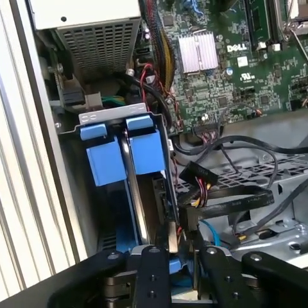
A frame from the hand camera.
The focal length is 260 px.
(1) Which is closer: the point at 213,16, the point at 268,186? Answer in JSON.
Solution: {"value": "point at 268,186"}
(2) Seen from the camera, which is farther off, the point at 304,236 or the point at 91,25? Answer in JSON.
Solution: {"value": "point at 304,236"}
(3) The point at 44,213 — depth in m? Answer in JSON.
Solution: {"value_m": 0.302}
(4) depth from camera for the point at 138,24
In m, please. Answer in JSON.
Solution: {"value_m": 0.164}
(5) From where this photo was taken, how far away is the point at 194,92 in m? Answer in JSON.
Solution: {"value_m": 0.315}
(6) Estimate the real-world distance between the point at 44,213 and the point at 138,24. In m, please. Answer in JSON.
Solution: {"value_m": 0.240}
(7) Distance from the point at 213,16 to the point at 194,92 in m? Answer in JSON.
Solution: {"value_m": 0.096}
